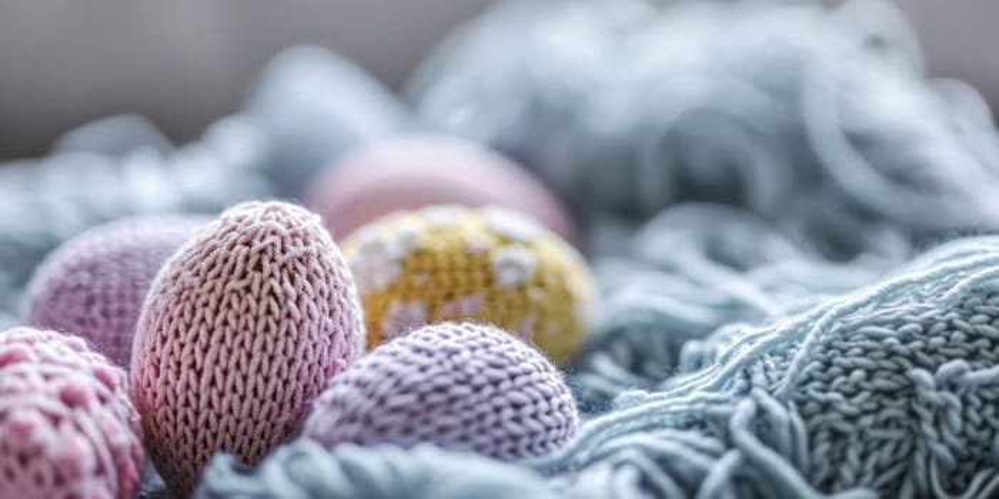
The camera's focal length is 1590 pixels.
[INFO] est. distance the blush pink egg in background near (428,184) to the yellow knitted egg near (471,274) (millimeters): 82
[INFO] the blush pink egg in background near (428,184) or the yellow knitted egg near (471,274) farther away: blush pink egg in background
[INFO] length estimate for the knitted egg near (448,397) (millimeters): 47
[INFO] the blush pink egg in background near (428,184) long side (millimeters): 69
[INFO] the yellow knitted egg near (471,274) overall length (millimeters): 58
